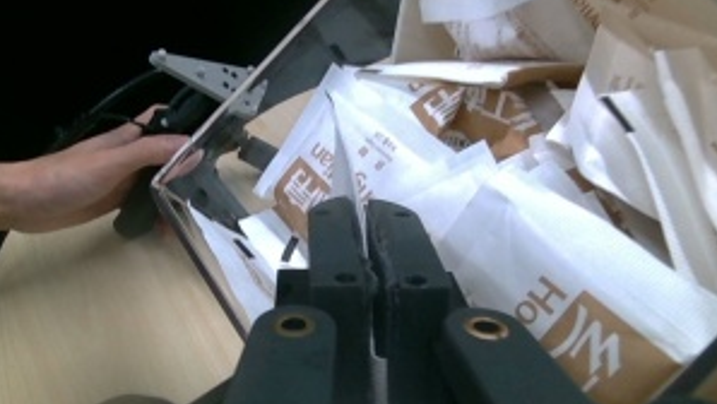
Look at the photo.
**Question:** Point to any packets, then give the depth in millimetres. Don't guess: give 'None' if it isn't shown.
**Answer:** x=573, y=284, 103 mm

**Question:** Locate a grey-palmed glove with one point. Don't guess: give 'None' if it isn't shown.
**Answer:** None

